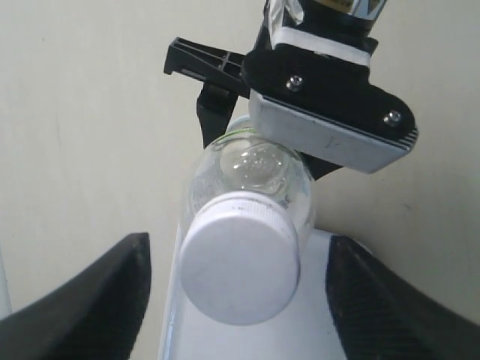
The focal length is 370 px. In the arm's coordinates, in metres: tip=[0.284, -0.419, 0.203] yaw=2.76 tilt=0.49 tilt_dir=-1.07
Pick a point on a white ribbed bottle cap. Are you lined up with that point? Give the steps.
White ribbed bottle cap: at (241, 266)
Where the gripper would land: (243, 262)
Error right in the picture ≈ 0.003 m
Error up in the picture ≈ 0.002 m
Picture right, in the arm's axes = (cos(yaw), sin(yaw)) = (cos(2.76), sin(2.76)) = (-0.928, 0.372)
Picture up, in the arm's axes = (-sin(yaw), cos(yaw)) = (-0.372, -0.928)
Move = error right * picture right + error up * picture up = 0.003 * (-0.928, 0.372) + 0.002 * (-0.372, -0.928) = (-0.004, -0.001) m
Target = tip + move = (0.284, -0.419) + (-0.004, -0.001) = (0.280, -0.420) m
Length of the move = sqrt((-0.004)^2 + (-0.001)^2) = 0.004 m
Lined up (within 0.02 m)? 0.004 < 0.02, so yes
